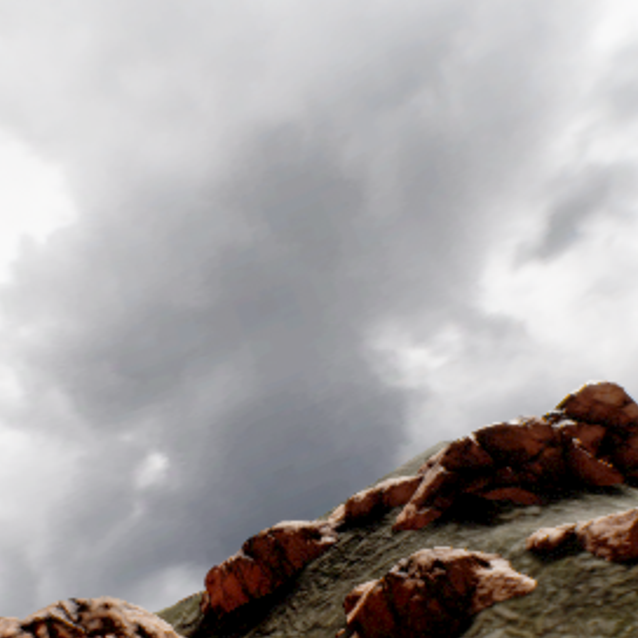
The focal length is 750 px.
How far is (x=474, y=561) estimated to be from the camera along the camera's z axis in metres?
29.0

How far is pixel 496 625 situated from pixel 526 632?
54.7 inches

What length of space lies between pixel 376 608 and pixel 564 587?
7.25m

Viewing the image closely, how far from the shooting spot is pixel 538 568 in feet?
90.2

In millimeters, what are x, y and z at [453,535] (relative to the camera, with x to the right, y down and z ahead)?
(5973, 10054, 33035)

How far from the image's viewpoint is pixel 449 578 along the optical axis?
28.3 metres

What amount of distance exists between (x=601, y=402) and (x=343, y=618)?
79.2 feet

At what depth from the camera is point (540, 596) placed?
84.4 feet

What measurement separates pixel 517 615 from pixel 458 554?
14.2 feet

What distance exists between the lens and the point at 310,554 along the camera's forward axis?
130ft

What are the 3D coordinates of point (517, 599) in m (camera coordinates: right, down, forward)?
(7.03, 10.27, 26.20)

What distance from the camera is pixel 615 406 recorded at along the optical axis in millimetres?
47153

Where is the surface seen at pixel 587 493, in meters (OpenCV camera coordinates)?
(12.83, 8.83, 36.29)

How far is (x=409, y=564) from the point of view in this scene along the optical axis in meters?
29.9

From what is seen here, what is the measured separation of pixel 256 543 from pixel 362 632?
13.7 metres

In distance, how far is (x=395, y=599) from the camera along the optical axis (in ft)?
92.7

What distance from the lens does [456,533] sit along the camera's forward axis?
109ft
